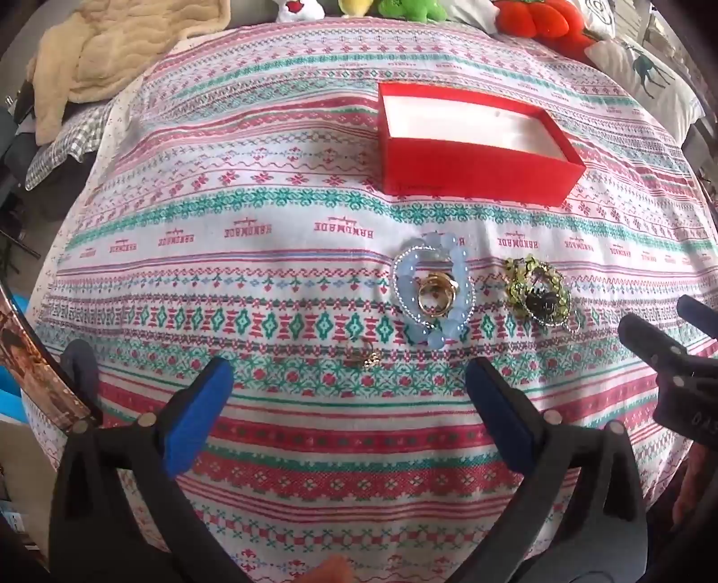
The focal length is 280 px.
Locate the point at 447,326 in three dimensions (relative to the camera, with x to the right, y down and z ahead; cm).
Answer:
(6.3, 2.8, 16.4)

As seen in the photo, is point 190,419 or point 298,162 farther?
point 298,162

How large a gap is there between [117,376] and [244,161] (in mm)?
211

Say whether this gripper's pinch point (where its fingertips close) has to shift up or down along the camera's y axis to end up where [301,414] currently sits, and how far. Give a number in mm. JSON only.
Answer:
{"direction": "down", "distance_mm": 38}

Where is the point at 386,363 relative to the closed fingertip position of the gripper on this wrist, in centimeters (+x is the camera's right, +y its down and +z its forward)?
(2.3, 1.2, 2.4)

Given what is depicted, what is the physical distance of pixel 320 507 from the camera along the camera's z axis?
4.49 inches

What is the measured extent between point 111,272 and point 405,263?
26.4cm

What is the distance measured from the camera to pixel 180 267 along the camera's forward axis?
0.614ft

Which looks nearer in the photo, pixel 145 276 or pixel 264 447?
pixel 264 447

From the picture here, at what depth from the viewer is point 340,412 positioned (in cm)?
13.9

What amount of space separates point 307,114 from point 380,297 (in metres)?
0.20

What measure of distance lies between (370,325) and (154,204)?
0.720 feet

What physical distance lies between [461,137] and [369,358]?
7.48 inches

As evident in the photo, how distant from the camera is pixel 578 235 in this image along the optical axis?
186 millimetres

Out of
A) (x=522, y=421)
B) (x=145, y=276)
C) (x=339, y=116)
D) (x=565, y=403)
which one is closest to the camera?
(x=522, y=421)

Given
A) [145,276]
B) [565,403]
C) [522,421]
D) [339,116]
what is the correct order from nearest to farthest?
[522,421] → [565,403] → [145,276] → [339,116]

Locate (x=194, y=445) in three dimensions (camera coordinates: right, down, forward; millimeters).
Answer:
(-49, 52, 67)

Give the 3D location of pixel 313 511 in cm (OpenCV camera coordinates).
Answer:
(-1.9, 12.6, 11.3)

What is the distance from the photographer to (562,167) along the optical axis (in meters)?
0.16

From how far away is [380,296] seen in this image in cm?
17.1

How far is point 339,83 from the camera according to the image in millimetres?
260

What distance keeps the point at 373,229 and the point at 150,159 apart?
271mm

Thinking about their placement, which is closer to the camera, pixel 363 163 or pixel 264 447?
pixel 264 447

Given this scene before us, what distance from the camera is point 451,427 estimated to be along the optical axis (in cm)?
13.1

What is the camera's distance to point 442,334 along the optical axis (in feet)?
0.53

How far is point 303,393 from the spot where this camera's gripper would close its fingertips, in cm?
4.0

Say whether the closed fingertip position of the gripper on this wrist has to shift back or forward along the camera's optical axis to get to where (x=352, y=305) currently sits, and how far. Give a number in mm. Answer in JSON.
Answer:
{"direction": "forward", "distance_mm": 38}
